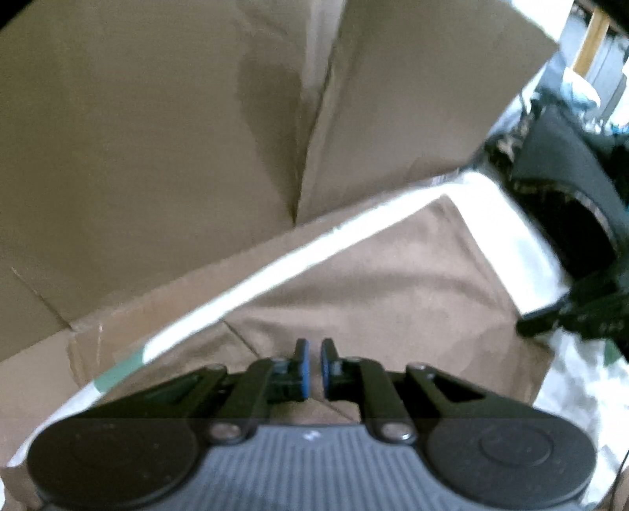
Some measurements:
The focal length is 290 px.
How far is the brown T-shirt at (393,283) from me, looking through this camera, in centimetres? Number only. 18.8
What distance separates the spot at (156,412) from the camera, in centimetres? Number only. 6.2
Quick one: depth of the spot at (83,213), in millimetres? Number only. 122
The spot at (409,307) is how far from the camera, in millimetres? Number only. 180
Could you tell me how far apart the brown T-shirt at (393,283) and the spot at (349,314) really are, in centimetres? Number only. 3.9
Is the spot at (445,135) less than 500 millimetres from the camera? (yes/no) Yes
